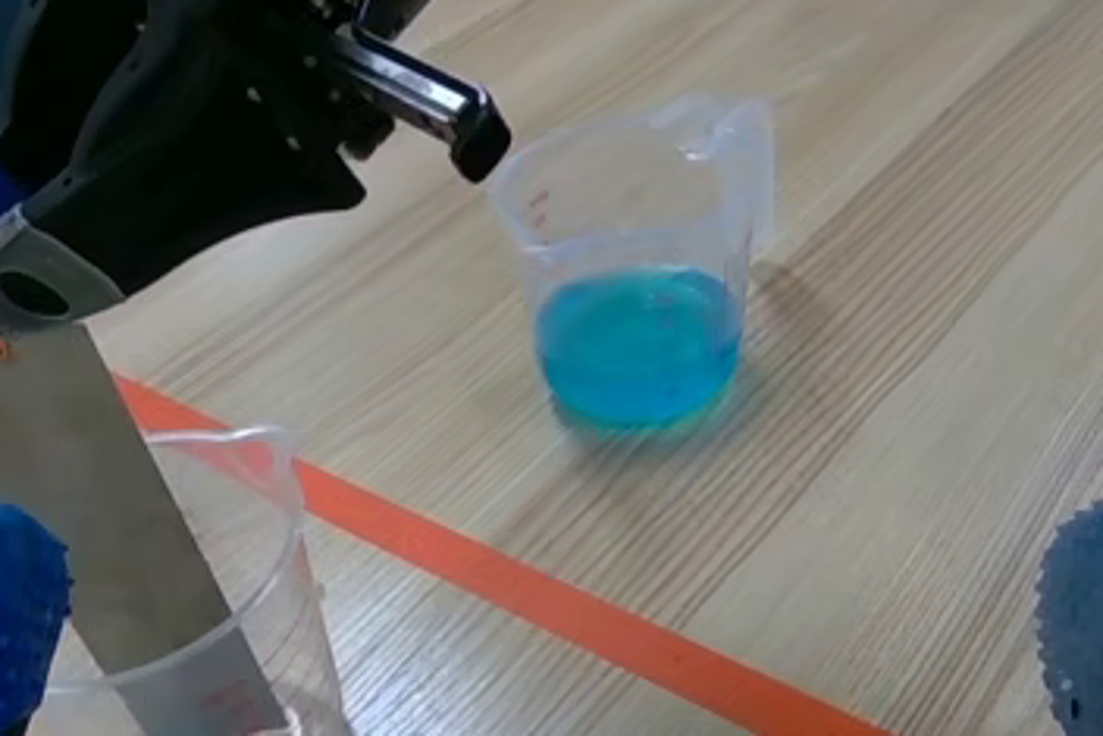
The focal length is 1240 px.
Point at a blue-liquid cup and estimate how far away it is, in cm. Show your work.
Pixel: (640, 183)
Opposite edges: (621, 117), (698, 408)
Span in the image = √((698 − 621)² + (408 − 117)²) = 301 px
Real span ≈ 11.2 cm
Depth = focal length × real span / span in the image = 1240 × 11.2 / 301 = 46.1 cm
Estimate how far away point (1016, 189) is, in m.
0.536
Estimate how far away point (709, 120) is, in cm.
45.4
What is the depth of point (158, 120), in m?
0.224
